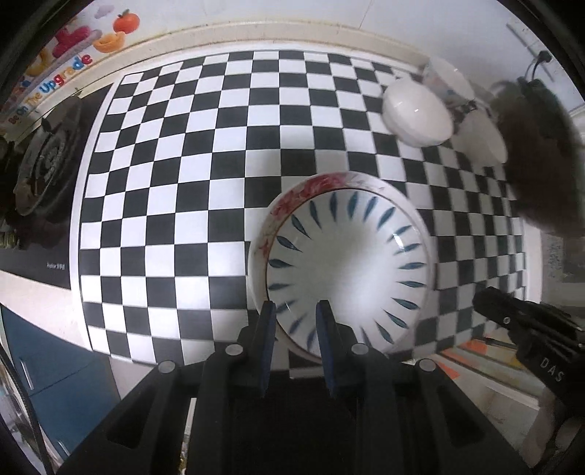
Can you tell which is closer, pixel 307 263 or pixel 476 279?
pixel 307 263

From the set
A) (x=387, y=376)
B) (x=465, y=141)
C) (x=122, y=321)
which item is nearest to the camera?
(x=387, y=376)

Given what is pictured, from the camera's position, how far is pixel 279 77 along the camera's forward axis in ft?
0.928

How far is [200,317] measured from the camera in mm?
240

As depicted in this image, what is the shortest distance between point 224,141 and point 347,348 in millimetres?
284

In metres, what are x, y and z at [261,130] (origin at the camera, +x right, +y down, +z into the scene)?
(-0.045, -0.159, 0.271)

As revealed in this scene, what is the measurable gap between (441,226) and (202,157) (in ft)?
1.192

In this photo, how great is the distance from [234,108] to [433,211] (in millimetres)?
338

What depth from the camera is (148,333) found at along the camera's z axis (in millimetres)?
230

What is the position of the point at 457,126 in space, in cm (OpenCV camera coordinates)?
(33.5, -24.7, 31.5)

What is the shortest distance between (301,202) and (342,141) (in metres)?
0.132

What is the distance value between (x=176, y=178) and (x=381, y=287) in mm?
293

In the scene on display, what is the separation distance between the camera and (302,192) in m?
0.222

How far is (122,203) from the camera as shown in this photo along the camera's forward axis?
9.40 inches

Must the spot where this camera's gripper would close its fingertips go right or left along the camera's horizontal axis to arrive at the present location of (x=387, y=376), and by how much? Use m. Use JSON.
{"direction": "right", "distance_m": 0.031}

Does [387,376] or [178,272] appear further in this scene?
[178,272]

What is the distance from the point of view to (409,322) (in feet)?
0.734

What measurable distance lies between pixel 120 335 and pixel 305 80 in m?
0.481

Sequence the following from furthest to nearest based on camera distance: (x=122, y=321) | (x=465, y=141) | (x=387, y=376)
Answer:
(x=465, y=141), (x=122, y=321), (x=387, y=376)

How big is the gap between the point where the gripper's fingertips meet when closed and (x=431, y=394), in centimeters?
9.3

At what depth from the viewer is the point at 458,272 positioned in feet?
0.948

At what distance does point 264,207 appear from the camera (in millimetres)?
262

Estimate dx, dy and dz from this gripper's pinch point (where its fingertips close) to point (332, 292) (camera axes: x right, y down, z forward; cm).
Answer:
(4.2, 1.6, 11.2)

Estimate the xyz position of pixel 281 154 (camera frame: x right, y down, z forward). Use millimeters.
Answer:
(-18, -120, 271)

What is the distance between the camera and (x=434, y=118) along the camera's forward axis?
24.6 centimetres

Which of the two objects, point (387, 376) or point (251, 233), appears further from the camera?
point (251, 233)

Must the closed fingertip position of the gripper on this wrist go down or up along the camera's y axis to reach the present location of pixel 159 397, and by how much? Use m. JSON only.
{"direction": "down", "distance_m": 0.023}
